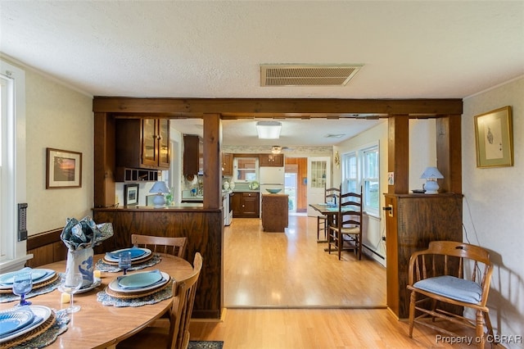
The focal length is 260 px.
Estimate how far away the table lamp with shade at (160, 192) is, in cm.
291.0
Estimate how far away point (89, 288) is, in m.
1.475
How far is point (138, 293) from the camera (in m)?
1.371
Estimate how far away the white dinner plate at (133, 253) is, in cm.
192.5
